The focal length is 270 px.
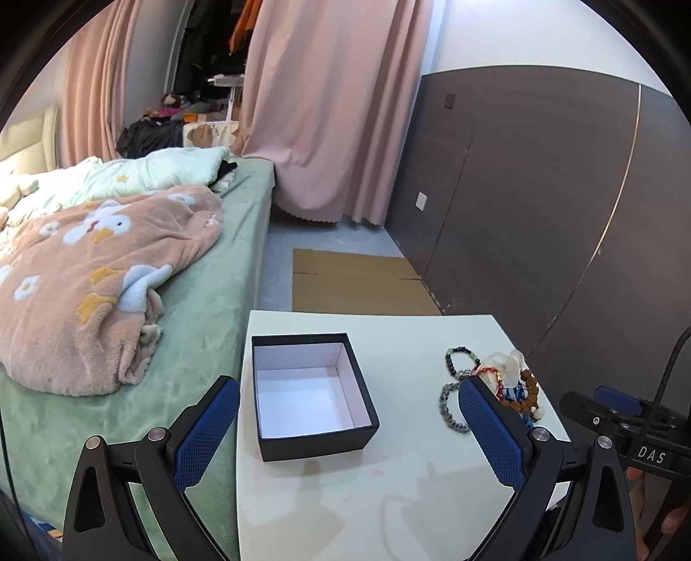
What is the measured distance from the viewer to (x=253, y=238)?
591mm

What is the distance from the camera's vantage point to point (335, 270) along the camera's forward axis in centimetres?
133.8

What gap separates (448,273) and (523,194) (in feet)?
1.72

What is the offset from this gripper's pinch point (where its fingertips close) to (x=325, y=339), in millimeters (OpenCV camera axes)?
(-24, 8, 158)

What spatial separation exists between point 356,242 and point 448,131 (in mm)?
876

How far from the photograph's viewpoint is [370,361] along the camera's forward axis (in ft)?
1.12

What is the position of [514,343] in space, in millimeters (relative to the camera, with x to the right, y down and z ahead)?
(565, 146, 766)

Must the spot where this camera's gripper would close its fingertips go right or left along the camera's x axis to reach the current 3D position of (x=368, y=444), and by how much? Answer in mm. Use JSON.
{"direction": "right", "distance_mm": 22}

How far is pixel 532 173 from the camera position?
0.66m

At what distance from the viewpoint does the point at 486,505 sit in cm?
19.6

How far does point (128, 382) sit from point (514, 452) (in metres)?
0.35

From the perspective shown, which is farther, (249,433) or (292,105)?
(292,105)

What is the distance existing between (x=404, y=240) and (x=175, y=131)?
1672 millimetres

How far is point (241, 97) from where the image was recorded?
121.0cm

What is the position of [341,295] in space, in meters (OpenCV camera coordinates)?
(-0.026, -0.023, 1.186)

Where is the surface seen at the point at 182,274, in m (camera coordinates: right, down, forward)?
(-0.296, -0.047, 0.409)

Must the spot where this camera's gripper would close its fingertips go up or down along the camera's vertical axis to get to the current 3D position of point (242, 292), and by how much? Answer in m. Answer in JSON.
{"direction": "up", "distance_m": 0.049}

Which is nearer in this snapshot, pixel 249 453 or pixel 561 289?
pixel 249 453

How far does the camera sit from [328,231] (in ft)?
5.56

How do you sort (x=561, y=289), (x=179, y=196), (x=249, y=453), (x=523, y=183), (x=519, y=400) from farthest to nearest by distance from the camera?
(x=523, y=183), (x=561, y=289), (x=179, y=196), (x=519, y=400), (x=249, y=453)

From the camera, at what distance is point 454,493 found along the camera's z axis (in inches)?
8.27

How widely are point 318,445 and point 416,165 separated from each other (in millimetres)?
1605

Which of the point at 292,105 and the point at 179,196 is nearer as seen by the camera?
the point at 179,196

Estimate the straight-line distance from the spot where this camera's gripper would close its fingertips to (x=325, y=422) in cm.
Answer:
16.3

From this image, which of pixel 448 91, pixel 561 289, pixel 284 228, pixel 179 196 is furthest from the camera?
pixel 284 228

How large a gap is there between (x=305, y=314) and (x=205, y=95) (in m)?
2.59

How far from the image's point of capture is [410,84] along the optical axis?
3.887 ft
